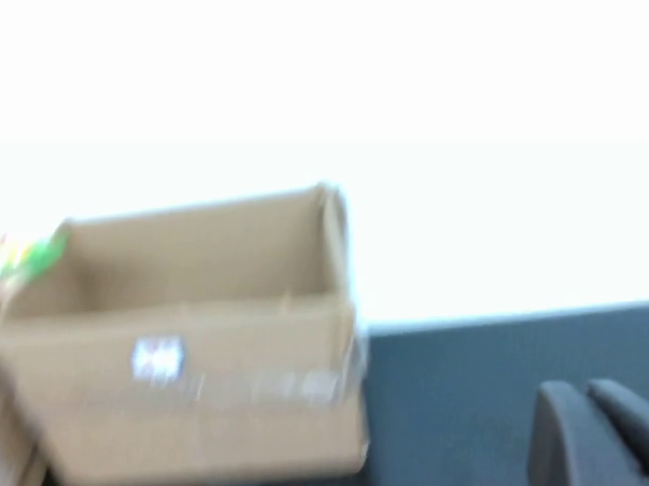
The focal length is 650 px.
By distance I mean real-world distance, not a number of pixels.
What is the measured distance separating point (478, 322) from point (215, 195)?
1.035 ft

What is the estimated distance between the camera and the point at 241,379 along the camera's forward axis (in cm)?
51.0

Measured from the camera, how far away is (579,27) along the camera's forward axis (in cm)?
56.4

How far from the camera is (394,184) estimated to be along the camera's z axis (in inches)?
25.64

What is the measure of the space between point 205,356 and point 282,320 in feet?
0.232

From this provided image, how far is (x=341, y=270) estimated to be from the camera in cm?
51.1

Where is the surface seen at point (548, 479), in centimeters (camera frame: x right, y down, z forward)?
(3.6, 3.8, 10.5)

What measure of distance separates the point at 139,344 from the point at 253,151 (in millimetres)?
230

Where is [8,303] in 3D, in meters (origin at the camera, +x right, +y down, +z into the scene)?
(-0.258, 0.050, 0.536)

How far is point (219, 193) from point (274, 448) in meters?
0.259

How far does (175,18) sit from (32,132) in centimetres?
18.7

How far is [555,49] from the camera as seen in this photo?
0.575 meters

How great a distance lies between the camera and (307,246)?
0.669 meters

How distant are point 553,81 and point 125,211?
0.434 m

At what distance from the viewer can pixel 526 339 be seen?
2.255 feet

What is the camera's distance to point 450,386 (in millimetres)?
644

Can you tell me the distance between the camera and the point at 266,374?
0.507 metres

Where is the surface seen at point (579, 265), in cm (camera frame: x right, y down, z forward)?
(27.0, 2.4, 69.7)
